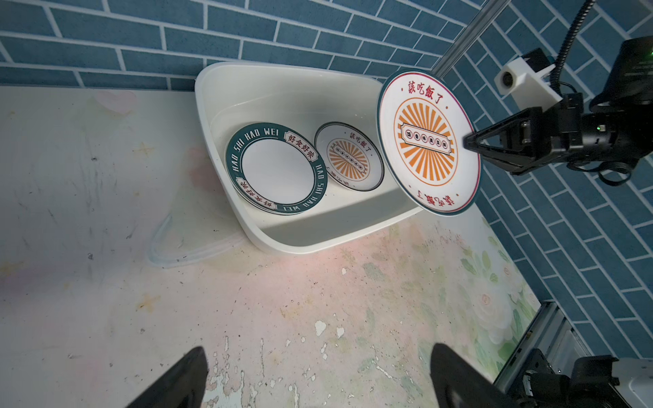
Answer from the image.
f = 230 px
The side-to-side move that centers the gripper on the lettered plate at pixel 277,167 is 0.076 meters to the left.
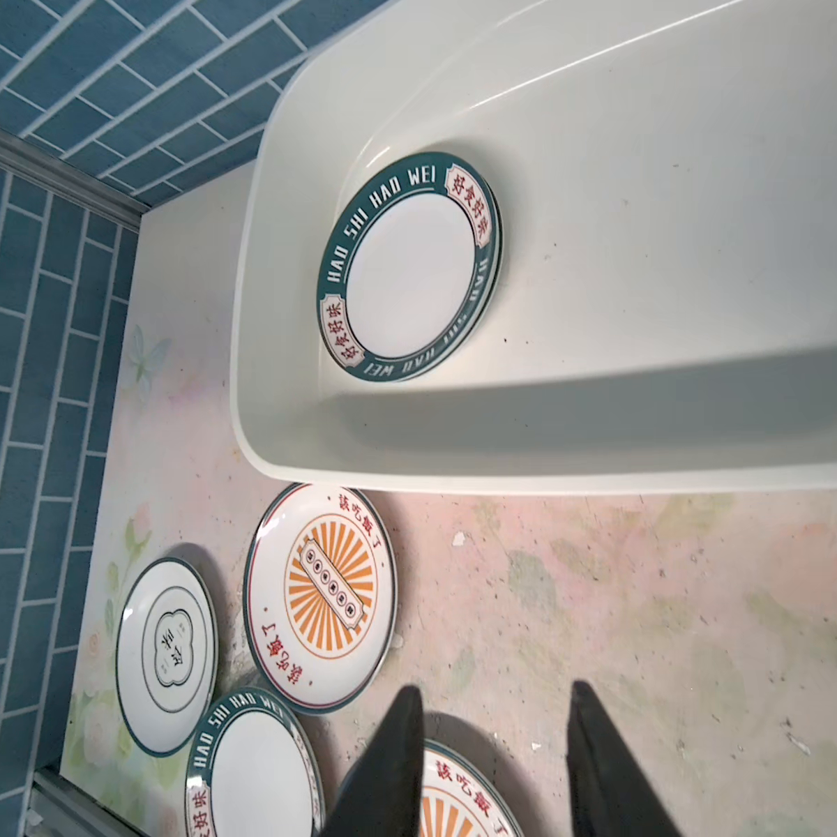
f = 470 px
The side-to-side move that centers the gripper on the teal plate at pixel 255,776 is 0.199 meters to the left.
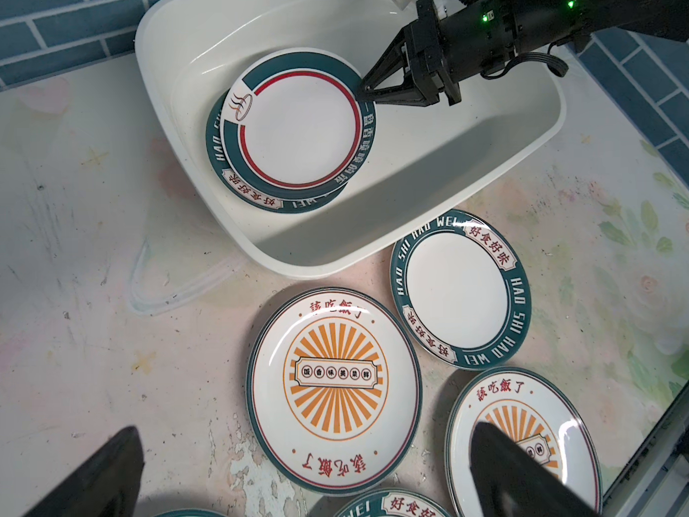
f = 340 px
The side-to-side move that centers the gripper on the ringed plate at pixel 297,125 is 0.012 meters to the left.
